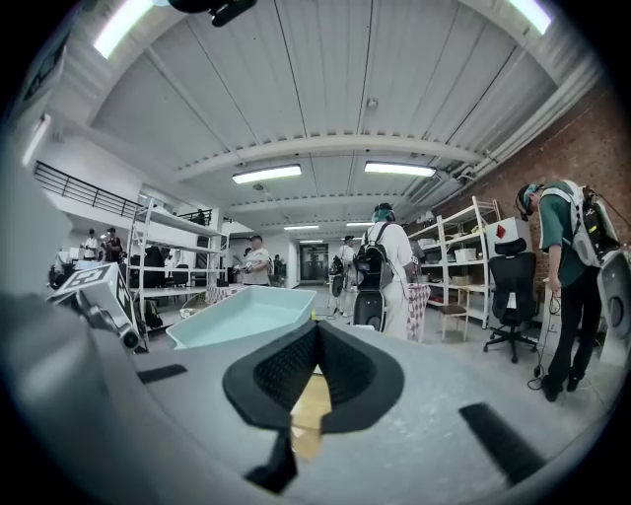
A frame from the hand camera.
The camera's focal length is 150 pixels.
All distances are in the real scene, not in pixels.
(1) Please compute the straight-line distance between the spot at 254,204 and the spot at 187,198.
Solution: 1.84 m
(2) What is the depth value of the spot at 314,239?
Solution: 5.54 m
(3) What is the distance between the spot at 352,198 and the spot at 417,251, measured point to point?
Solution: 2.12 m
(4) Between the spot at 417,251 and the spot at 254,204, which is further from where the shot was taken?
Solution: The spot at 254,204
(5) the spot at 407,179 further from lens than the spot at 219,197
Write 1 for yes and 0 for no.
Solution: 0
